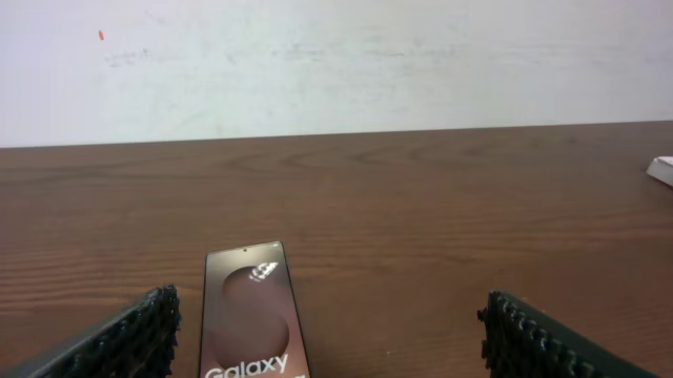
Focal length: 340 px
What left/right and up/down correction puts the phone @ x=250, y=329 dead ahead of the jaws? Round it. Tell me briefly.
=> Needs 7 cm to the left and 15 cm down to point at the phone @ x=250, y=329.
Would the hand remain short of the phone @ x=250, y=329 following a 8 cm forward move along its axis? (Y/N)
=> Y
